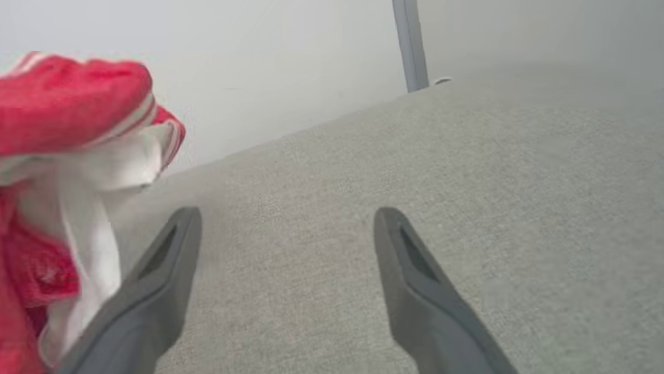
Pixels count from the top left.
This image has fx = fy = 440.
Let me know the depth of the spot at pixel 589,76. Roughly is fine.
Approximately 41 cm.

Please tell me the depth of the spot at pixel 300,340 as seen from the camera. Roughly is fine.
It's roughly 24 cm from the lens.

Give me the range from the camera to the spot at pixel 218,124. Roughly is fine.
The depth is 60 cm.

